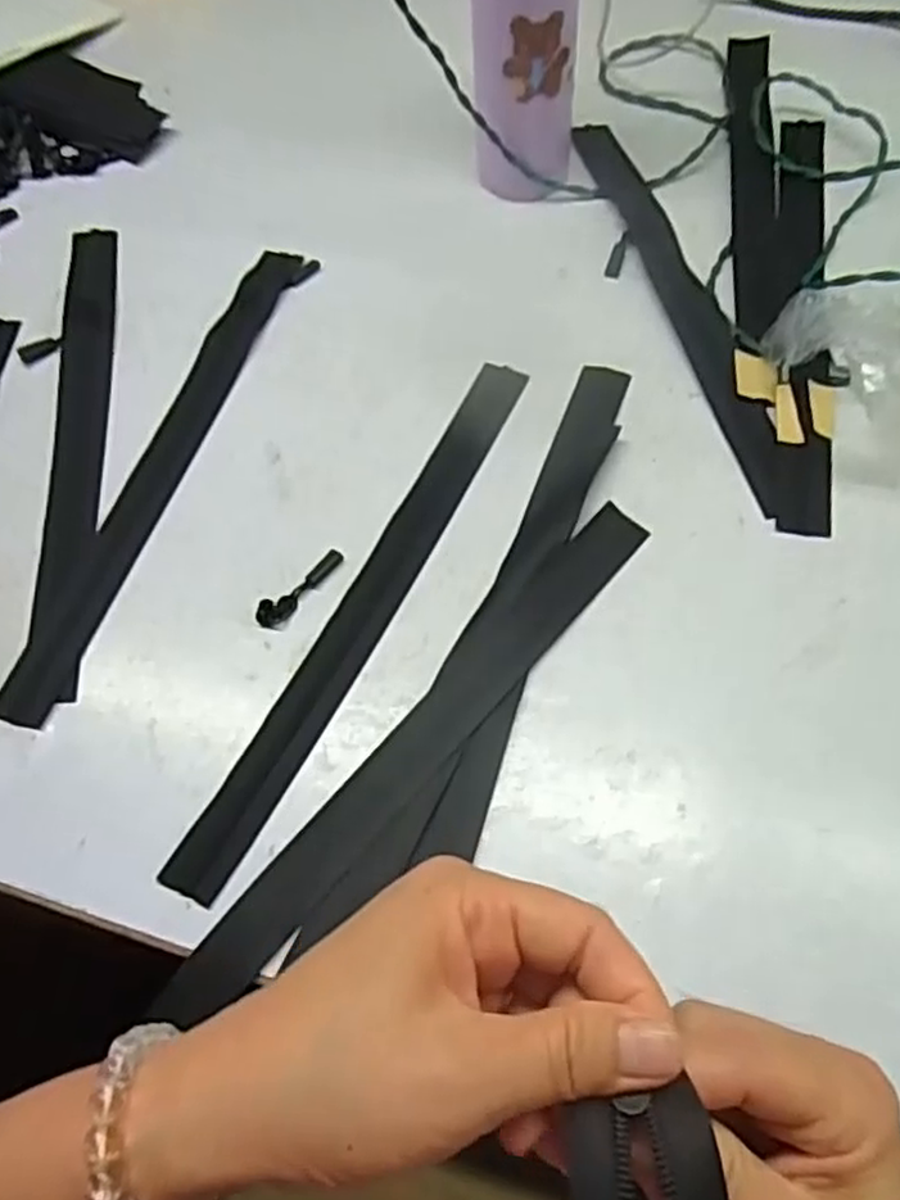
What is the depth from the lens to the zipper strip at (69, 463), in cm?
52.1
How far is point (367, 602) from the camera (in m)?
0.47
